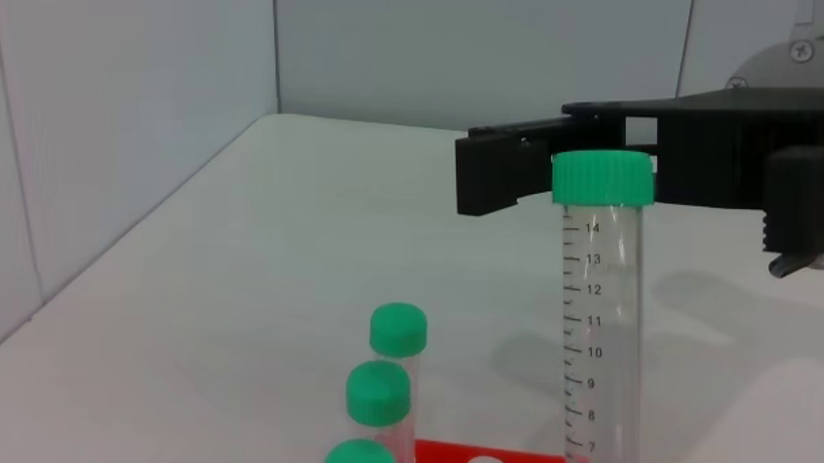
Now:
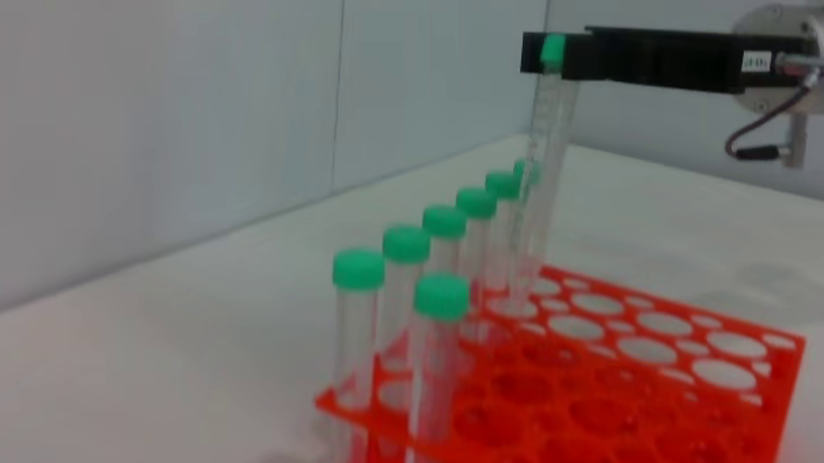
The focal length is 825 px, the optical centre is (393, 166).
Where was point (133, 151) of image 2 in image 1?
out of view
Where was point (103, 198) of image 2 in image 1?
out of view
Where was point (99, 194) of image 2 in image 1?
out of view
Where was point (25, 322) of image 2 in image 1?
out of view
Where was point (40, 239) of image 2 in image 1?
out of view
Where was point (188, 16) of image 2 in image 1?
out of view
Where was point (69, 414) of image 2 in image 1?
out of view
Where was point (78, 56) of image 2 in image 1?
out of view
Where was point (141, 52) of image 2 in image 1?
out of view
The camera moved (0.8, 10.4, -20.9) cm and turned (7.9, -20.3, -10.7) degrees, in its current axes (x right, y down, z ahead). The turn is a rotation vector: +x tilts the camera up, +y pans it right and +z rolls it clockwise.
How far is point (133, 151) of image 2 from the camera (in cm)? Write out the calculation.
Same point in image 1: out of view, so can't triangulate
Depth ≈ 54.9 cm
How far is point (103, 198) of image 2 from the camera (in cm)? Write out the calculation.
Same point in image 1: out of view, so can't triangulate
Depth ≈ 53.9 cm
